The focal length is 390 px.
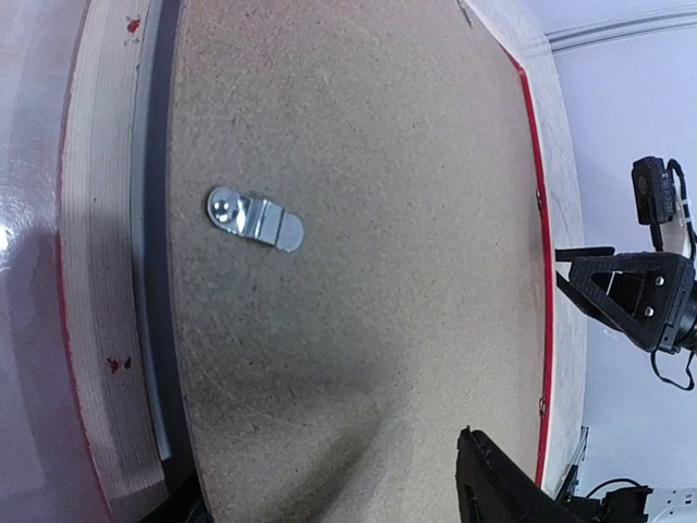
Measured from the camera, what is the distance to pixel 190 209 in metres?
0.09

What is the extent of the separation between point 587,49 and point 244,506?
80.1 centimetres

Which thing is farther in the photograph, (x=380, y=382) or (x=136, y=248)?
(x=380, y=382)

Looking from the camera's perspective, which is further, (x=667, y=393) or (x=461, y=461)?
(x=667, y=393)

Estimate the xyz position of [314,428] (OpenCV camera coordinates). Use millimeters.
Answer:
(-11, 50, 108)

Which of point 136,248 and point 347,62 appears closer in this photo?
point 136,248

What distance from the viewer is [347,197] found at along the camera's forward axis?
129mm

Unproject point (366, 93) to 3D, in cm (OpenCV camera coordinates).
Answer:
(0.7, -6.6, 14.0)

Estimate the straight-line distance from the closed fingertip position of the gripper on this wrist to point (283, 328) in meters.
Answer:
0.04

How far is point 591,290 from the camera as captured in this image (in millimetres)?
224

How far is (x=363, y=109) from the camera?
13.7cm

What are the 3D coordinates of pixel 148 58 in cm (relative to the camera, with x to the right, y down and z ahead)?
(-5.6, -5.7, 8.7)

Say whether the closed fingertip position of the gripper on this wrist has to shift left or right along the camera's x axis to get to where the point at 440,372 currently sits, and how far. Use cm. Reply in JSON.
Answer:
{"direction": "right", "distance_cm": 4.1}

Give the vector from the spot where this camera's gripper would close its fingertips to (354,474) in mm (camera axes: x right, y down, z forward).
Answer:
(1, 24, 27)

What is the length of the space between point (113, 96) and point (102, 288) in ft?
0.16

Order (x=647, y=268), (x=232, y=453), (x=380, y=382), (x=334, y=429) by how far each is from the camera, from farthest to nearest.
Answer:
(x=647, y=268), (x=380, y=382), (x=334, y=429), (x=232, y=453)

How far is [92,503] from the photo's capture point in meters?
0.07

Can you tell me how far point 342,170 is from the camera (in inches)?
5.01

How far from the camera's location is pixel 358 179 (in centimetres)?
13.3

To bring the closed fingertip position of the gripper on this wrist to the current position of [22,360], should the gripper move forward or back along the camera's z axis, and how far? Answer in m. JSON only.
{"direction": "back", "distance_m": 0.029}

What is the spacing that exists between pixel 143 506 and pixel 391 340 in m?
0.10

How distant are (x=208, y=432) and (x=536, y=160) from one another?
0.34m

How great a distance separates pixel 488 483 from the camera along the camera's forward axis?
68mm

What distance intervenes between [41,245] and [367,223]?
10.3cm

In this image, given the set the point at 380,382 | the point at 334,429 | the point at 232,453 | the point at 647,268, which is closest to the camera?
the point at 232,453

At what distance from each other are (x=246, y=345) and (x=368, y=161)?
8.0 cm

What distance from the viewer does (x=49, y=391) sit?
69 mm
